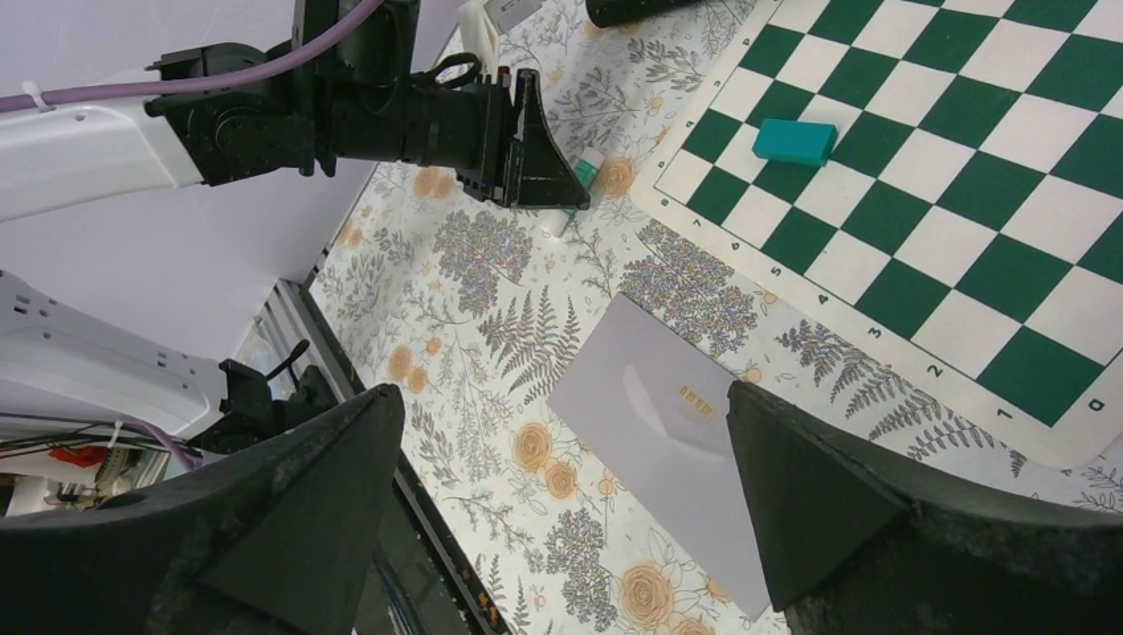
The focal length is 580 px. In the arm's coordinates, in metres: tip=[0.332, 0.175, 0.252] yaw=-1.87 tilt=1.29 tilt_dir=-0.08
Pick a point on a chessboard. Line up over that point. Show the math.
Chessboard: pixel (938, 244)
Where the gripper would land: (826, 467)
Error right in the image: about 0.080 m
Error up in the image: about 0.119 m
Image right, in the arm's axes = (cos(yaw), sin(yaw)) = (cos(-1.87), sin(-1.87)) = (-0.295, -0.956)
Image up, in the arm's axes = (-sin(yaw), cos(yaw)) = (0.956, -0.295)
Move = error right * image right + error up * image up = 0.080 * (-0.295, -0.956) + 0.119 * (0.956, -0.295) = (0.090, -0.112) m
New position = tip + move = (0.332, 0.175) + (0.090, -0.112) = (0.422, 0.063) m
Length of the move = sqrt(0.090^2 + (-0.112)^2) = 0.144 m
Already lined up (within 0.02 m)? 0.144 >= 0.02, so no
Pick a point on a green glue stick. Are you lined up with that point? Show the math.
Green glue stick: pixel (555, 218)
Where the gripper would land: (826, 467)
Error right in the image: about -0.194 m
Error up in the image: about 0.229 m
Image right, in the arm's axes = (cos(yaw), sin(yaw)) = (cos(-1.87), sin(-1.87)) = (-0.295, -0.956)
Image up, in the arm's axes = (-sin(yaw), cos(yaw)) = (0.956, -0.295)
Move = error right * image right + error up * image up = -0.194 * (-0.295, -0.956) + 0.229 * (0.956, -0.295) = (0.276, 0.118) m
New position = tip + move = (0.332, 0.175) + (0.276, 0.118) = (0.608, 0.293) m
Length of the move = sqrt(0.276^2 + 0.118^2) = 0.300 m
Lined up (within 0.02 m)? 0.300 >= 0.02, so no
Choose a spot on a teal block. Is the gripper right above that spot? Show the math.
Teal block: pixel (793, 142)
Where the gripper would land: (826, 467)
Error right in the image: about 0.015 m (measured in the arm's xy plane; from this camera angle, the point appears left of the landing spot)
Error up in the image: about 0.211 m
Image right, in the arm's axes = (cos(yaw), sin(yaw)) = (cos(-1.87), sin(-1.87)) = (-0.295, -0.956)
Image up, in the arm's axes = (-sin(yaw), cos(yaw)) = (0.956, -0.295)
Move = error right * image right + error up * image up = 0.015 * (-0.295, -0.956) + 0.211 * (0.956, -0.295) = (0.197, -0.077) m
New position = tip + move = (0.332, 0.175) + (0.197, -0.077) = (0.529, 0.098) m
Length of the move = sqrt(0.197^2 + (-0.077)^2) = 0.212 m
Lined up (within 0.02 m)? 0.212 >= 0.02, so no
